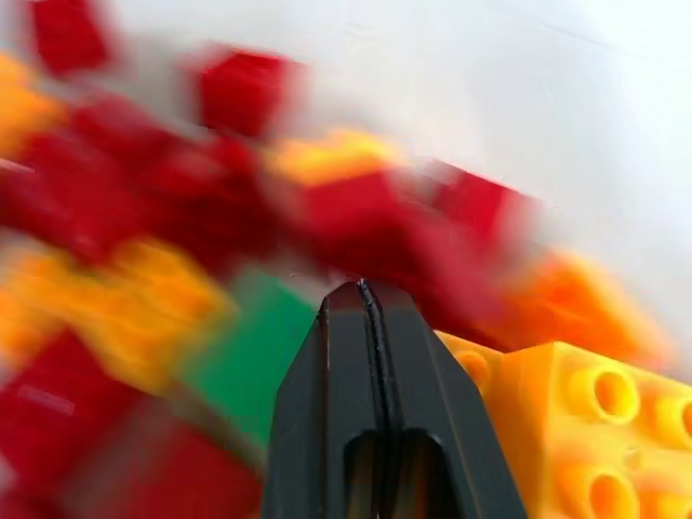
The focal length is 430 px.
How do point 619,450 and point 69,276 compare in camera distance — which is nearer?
point 619,450

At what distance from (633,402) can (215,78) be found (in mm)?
135

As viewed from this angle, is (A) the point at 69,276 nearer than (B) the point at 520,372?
No

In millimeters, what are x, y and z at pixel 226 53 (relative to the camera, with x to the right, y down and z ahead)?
(-37, -66, 136)

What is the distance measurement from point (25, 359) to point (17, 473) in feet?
0.082

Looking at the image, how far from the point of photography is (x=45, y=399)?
0.100m

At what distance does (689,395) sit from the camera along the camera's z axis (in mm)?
77

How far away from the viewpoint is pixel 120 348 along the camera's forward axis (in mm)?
109

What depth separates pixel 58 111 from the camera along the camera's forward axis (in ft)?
0.423

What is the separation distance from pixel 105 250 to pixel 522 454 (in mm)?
112

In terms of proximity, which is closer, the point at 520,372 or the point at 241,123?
the point at 520,372

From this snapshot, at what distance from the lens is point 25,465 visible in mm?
99

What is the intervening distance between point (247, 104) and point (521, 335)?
0.348 feet

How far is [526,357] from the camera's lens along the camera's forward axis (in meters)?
0.076

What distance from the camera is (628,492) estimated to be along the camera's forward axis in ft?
0.226

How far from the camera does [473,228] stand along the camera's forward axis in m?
0.120

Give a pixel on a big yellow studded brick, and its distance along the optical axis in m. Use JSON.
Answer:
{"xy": [588, 434], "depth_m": 0.073}

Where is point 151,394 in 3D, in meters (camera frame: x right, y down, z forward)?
(-0.047, 0.033, 0.105)
